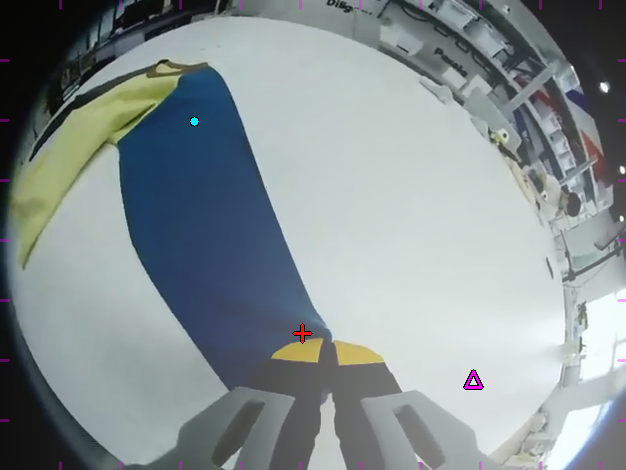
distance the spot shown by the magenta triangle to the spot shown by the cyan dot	41.2 cm
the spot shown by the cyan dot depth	14.5 cm
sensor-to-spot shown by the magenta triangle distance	15.8 cm
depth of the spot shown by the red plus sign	12.2 cm
